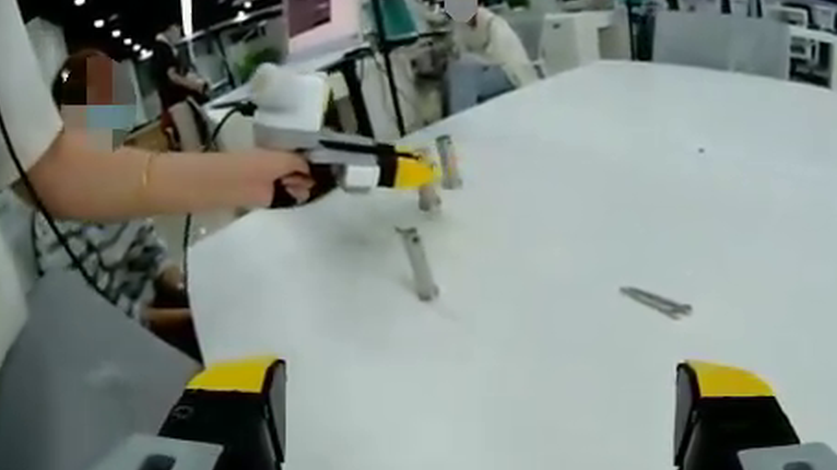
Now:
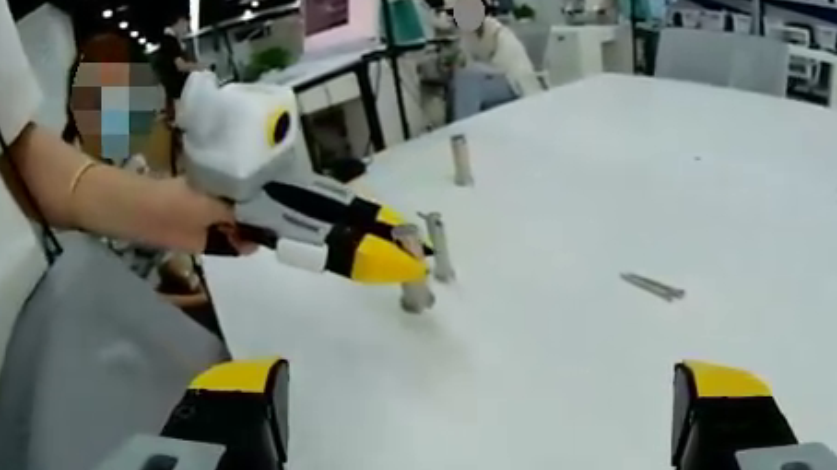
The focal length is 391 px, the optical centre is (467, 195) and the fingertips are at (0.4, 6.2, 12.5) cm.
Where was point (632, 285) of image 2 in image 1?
[633, 300]
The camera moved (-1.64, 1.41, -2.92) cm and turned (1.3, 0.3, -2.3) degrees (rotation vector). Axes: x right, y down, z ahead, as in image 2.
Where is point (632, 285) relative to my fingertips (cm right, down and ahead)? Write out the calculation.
In image 1: (633, 300)
Lens distortion: large, but it mostly cancels out here
Without the rotation = (633, 300) rotated by (-1.3, -0.3, 2.3) degrees = (627, 316)
Disparity in y = 316 - 285 = 31 px
Pixels from centre = 316 - 195 = 121 px
Depth = (focal length * move down - pixels from centre * move ahead) / disparity = (391 * 1.41 - 121 * (-2.92)) / 31 = (551.31 - (-353.32)) / 31 = 904.63 / 31 = 29.2 cm
Right of the camera ~ 13.4 cm
Down from the camera ~ 7.4 cm
From the fingertips = (right, down, depth) - fingertips = (13.4, 7.4, 29.2) - (0.4, 6.2, 12.5) = (13.0, 1.2, 16.7) cm
Between the fingers? no
